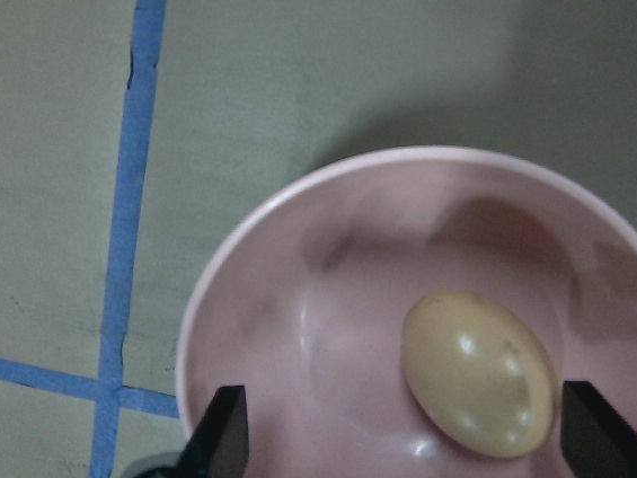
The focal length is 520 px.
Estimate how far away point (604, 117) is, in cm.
16.9
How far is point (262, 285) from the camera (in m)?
0.164
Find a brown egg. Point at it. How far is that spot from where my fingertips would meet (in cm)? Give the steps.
Where the fingertips would meet: pixel (399, 396), depth ≈ 16.0 cm
Brown egg: pixel (477, 368), depth ≈ 15.8 cm
Forward = object depth − fingertip depth = 15.8 − 16.0 = -0.2 cm
Right of the fingertips ≈ 2.3 cm
Down from the fingertips ≈ -1.0 cm
Straight-line distance = √(forward² + right² + down²) = √((-0.2)² + 2.3² + (-1.0)²) = 2.5 cm
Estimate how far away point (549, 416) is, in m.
0.161
